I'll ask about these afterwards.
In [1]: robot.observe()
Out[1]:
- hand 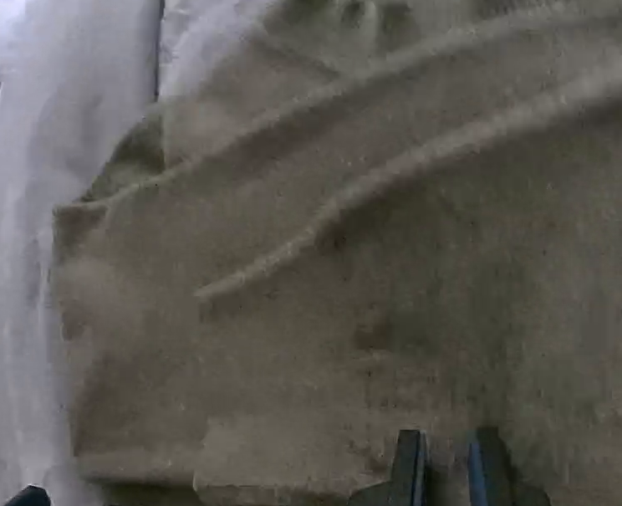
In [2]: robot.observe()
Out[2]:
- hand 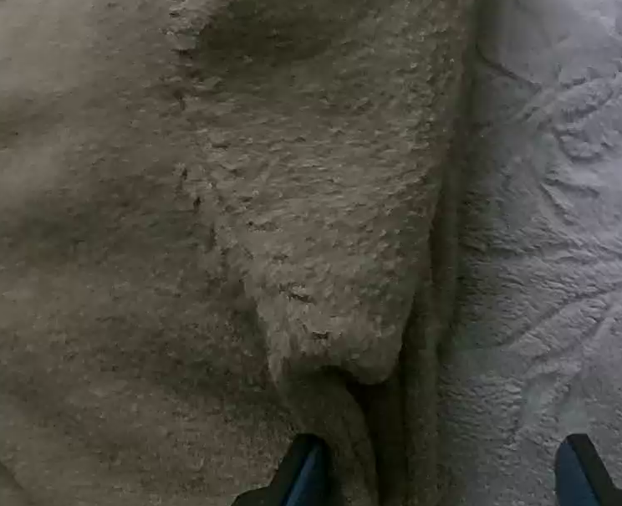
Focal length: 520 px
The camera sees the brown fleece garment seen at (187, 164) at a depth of 11.6 centimeters.
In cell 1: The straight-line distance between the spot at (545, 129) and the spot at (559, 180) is 1.4 centimeters.
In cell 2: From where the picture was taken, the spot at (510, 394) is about 11.1 centimeters away.
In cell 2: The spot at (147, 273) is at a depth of 12.2 centimeters.
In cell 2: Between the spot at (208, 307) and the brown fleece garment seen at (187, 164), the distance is 3.3 centimeters.
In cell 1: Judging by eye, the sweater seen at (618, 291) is 9.7 centimeters from the camera.
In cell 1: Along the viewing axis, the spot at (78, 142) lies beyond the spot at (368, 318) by 17.2 centimeters.
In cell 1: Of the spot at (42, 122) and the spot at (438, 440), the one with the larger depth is the spot at (42, 122).
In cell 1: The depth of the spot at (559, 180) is 11.2 centimeters.
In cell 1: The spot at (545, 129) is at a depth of 11.6 centimeters.
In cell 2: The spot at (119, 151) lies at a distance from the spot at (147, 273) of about 3.2 centimeters.
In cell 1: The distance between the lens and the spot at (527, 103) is 12.1 centimeters.
